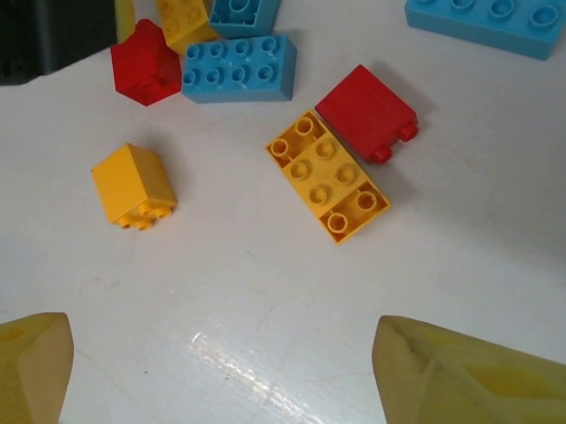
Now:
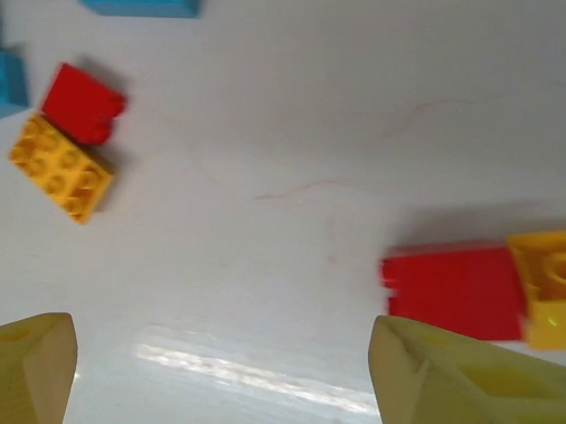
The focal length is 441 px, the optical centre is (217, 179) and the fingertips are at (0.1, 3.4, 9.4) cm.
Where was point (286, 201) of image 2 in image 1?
out of view
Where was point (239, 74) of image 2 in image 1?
out of view
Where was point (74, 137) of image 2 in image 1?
[350, 148]
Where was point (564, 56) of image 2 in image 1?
out of view
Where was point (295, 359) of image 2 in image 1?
out of view
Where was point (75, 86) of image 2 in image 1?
[367, 95]
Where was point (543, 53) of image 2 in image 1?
out of view
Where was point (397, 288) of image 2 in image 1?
out of view
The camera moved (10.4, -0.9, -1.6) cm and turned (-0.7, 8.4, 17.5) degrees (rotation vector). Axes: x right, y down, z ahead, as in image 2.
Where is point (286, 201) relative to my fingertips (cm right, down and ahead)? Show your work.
Match in image 1: out of view, so can't triangulate
Estimated depth ≈ 20.7 cm
Right of the camera = (x - centre x) × depth / focal length = (286 - 217) × 20.7 / 441 = 3.2 cm
Down from the camera = (y - centre y) × depth / focal length = (201 - 179) × 20.7 / 441 = 1.0 cm
From the fingertips = (right, down, depth) - fingertips = (3.2, 1.0, 20.7) - (0.1, 3.4, 9.4) = (3.1, -2.4, 11.3) cm
Would closing now pinch that exact spot? no
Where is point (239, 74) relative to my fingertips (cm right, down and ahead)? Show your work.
Match in image 1: out of view, so can't triangulate
Estimated depth ≈ 21.7 cm
Right of the camera = (x - centre x) × depth / focal length = (239 - 217) × 21.7 / 441 = 1.1 cm
Down from the camera = (y - centre y) × depth / focal length = (74 - 179) × 21.7 / 441 = -5.2 cm
From the fingertips = (right, down, depth) - fingertips = (1.1, -5.2, 21.7) - (0.1, 3.4, 9.4) = (1.0, -8.6, 12.3) cm
Would closing now pinch that exact spot? no
